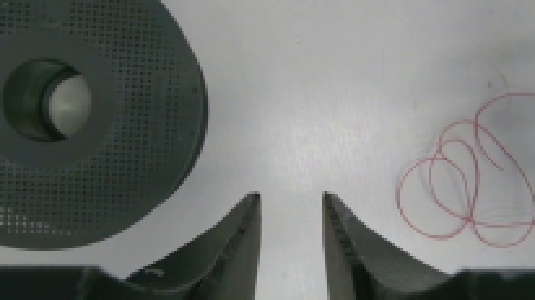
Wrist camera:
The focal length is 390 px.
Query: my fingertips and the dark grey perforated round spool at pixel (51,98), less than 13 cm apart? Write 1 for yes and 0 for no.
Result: 0
